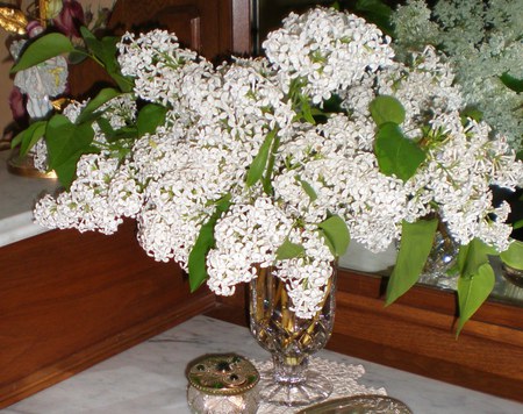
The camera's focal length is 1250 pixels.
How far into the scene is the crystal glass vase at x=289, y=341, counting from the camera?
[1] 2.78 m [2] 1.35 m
[2]
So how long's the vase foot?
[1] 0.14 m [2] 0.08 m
[2]
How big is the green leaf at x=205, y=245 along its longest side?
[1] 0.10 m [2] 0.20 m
[1]
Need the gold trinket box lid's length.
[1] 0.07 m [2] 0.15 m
[1]
